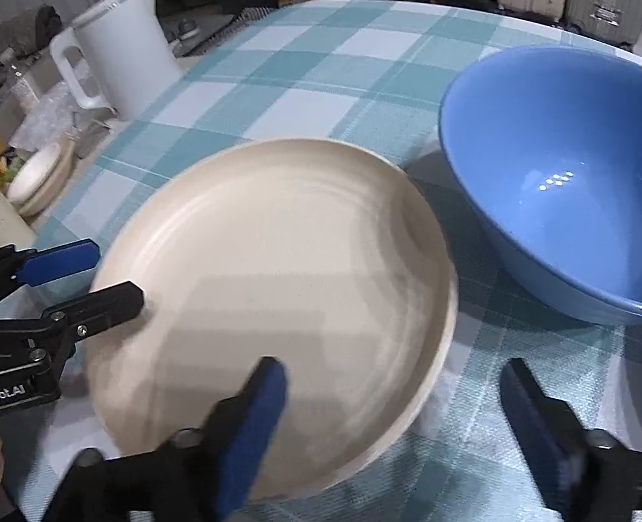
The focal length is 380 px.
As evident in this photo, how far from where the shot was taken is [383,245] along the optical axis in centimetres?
21.7

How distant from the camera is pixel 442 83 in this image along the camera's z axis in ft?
1.038

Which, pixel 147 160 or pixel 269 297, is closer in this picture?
pixel 269 297

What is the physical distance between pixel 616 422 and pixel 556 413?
0.412 feet

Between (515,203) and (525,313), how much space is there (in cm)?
6.6

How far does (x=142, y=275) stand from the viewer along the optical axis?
0.233 metres

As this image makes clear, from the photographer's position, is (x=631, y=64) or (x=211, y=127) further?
(x=211, y=127)

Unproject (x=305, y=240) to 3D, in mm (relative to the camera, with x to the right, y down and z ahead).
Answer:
(-10, -13, 235)

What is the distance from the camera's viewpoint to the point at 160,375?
20.5cm

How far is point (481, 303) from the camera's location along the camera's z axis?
19.4 cm

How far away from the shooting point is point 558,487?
0.057 meters

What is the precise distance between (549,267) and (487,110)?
109mm

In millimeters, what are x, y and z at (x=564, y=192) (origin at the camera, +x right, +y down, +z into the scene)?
(155, -46, 201)

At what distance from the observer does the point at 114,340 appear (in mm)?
209

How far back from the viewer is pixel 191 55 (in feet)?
5.848

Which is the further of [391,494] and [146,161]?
[146,161]

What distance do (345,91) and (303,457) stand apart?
311 millimetres
